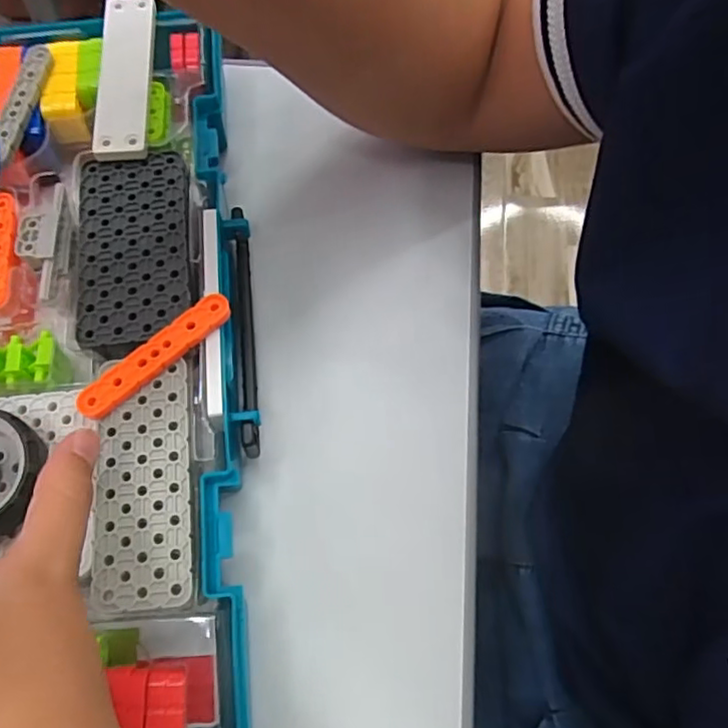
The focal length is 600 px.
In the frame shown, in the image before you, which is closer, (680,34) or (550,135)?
(680,34)

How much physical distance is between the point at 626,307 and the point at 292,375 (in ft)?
0.48

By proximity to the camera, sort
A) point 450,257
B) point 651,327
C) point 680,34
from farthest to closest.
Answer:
point 450,257 > point 651,327 > point 680,34

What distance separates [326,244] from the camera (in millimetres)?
321

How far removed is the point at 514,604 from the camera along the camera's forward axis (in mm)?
391

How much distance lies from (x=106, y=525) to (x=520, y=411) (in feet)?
0.98

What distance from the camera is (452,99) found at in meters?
0.28

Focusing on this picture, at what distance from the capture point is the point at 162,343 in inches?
9.48

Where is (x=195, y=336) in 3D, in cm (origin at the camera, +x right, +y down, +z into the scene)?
(-7.1, -1.1, 24.4)

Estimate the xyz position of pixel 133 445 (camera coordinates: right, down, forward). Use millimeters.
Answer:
(-93, 33, 230)

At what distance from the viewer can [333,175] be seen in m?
0.34

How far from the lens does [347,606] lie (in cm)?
25.4

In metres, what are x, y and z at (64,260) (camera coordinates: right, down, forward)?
(-0.143, -0.049, 0.272)

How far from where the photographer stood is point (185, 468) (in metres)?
0.23

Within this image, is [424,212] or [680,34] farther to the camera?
[424,212]

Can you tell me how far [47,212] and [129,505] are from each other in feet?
0.49

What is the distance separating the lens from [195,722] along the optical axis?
0.734 ft

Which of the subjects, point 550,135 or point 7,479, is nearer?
point 7,479

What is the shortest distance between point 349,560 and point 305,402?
76mm

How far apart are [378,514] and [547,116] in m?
0.19

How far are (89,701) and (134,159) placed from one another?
23.7 centimetres

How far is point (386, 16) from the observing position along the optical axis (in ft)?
0.79

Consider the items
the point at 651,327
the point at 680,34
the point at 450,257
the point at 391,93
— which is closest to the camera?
the point at 680,34
